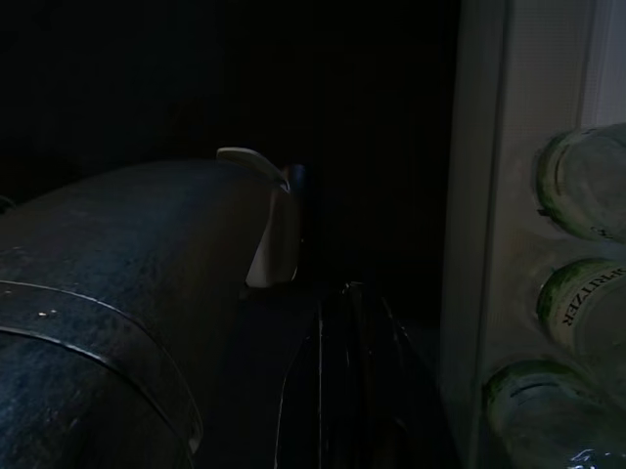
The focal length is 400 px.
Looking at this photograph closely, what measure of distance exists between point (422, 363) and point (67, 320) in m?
0.072

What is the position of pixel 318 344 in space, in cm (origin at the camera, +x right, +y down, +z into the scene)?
(0.1, 2.3, 7.8)

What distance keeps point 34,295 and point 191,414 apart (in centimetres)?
4.6

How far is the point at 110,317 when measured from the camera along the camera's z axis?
86mm

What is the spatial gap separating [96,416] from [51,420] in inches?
0.41

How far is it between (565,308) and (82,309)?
0.225 meters

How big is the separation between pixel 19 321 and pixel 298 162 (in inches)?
22.43

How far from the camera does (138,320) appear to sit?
9.6 centimetres

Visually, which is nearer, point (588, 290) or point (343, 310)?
point (343, 310)

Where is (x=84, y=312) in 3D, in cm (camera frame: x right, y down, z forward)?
(-4.8, 1.8, 8.3)

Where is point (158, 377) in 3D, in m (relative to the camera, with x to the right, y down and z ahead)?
(-0.036, 0.035, 0.092)

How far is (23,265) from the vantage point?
9.2cm

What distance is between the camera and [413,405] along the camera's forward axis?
0.067 meters

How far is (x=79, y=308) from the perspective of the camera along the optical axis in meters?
0.084

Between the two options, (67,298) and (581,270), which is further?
(581,270)

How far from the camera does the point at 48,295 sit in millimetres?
84

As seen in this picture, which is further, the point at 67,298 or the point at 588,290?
the point at 588,290

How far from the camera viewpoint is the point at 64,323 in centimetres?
7.9

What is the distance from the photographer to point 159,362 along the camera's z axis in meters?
0.094

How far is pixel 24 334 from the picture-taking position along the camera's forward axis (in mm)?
86

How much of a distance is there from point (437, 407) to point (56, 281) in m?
0.084
